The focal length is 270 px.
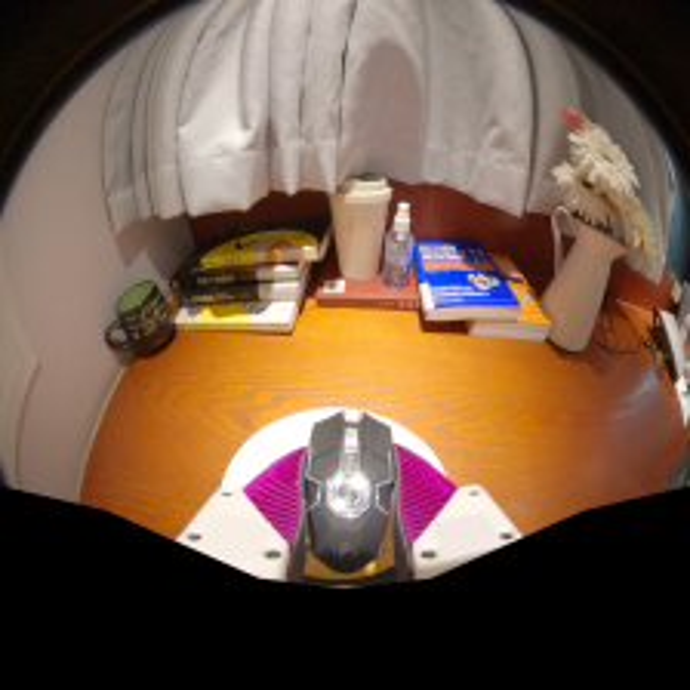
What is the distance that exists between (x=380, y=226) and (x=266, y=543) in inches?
15.55

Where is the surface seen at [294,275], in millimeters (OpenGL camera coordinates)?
(-75, 100, -379)

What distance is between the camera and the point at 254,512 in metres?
0.082

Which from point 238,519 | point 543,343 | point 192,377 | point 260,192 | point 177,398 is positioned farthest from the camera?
point 543,343

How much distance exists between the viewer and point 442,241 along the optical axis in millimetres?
482

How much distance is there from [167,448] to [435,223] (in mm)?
576

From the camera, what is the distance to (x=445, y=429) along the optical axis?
278mm

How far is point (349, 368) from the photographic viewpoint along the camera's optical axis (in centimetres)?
34.5

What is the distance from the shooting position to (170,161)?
206mm

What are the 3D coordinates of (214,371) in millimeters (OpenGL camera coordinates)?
(-184, -38, -345)

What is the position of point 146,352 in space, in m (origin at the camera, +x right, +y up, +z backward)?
(-0.345, -0.015, -0.372)

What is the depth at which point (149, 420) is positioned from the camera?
0.285 meters

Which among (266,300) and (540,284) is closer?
(266,300)

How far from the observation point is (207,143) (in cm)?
19.9

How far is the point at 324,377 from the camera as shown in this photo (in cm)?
33.5

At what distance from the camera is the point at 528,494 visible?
0.208 metres

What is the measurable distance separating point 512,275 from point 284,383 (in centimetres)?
44.2

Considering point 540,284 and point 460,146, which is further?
point 540,284

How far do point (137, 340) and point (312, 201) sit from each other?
394 millimetres

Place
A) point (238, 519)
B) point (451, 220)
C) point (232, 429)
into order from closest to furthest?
point (238, 519), point (232, 429), point (451, 220)

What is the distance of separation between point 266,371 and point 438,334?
9.86 inches

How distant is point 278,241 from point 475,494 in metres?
0.417

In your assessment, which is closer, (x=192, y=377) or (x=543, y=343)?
(x=192, y=377)
